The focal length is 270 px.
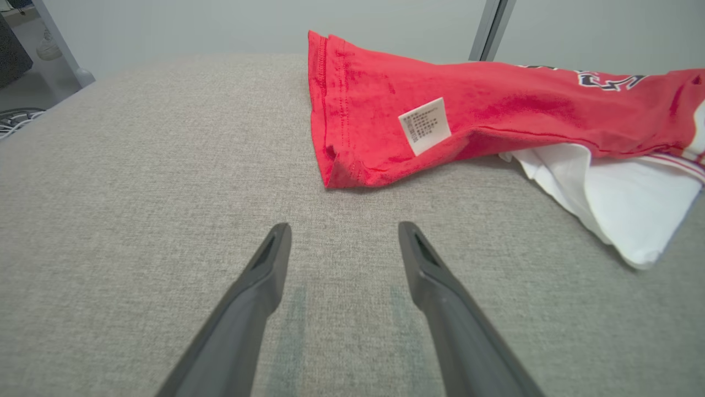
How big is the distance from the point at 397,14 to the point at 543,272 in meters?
0.62

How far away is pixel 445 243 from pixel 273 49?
0.65m

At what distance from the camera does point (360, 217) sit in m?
0.16

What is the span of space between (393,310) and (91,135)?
26.9 cm

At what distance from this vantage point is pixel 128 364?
11.1 centimetres

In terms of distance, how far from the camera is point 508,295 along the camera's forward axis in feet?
0.43

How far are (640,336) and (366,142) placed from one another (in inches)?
7.15

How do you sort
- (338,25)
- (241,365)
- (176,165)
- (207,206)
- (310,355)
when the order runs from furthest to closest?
1. (338,25)
2. (176,165)
3. (207,206)
4. (310,355)
5. (241,365)

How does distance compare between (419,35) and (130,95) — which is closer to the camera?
(130,95)

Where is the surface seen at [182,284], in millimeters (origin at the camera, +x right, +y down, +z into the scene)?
(-83, 36, 131)

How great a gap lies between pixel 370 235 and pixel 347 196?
0.102 ft

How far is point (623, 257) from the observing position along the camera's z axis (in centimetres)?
14.0

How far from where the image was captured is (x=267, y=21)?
1.873 feet

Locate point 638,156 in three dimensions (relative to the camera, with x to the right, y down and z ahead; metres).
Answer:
(0.219, -0.042, 0.194)

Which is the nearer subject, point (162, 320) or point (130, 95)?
point (162, 320)

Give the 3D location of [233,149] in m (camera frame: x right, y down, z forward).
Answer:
(-0.085, -0.045, 0.194)

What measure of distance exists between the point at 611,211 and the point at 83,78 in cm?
102.5

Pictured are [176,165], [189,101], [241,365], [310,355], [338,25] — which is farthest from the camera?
[338,25]

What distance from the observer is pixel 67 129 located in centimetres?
22.1

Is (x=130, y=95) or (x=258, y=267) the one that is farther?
(x=130, y=95)

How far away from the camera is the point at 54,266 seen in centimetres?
13.5

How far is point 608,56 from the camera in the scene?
0.62m

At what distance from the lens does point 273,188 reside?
6.69 inches
